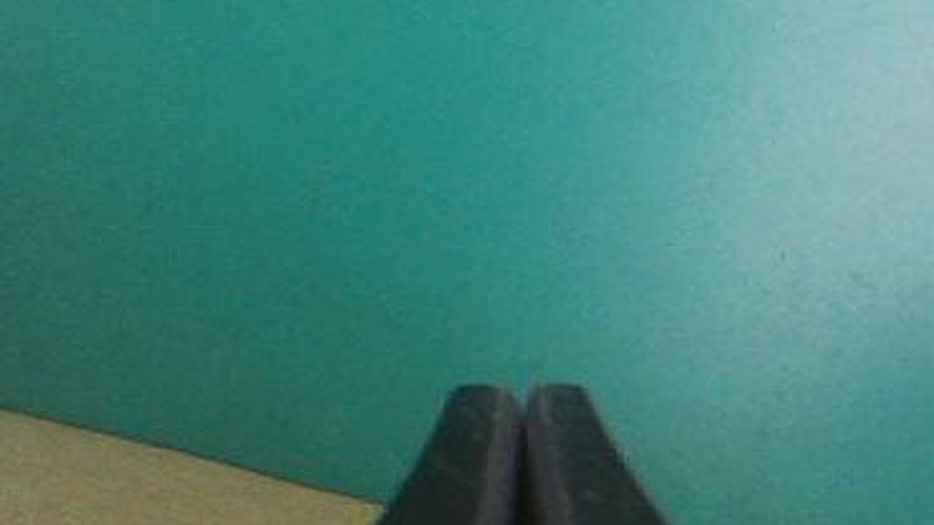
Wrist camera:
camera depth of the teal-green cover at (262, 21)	341 mm
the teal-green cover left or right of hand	Left
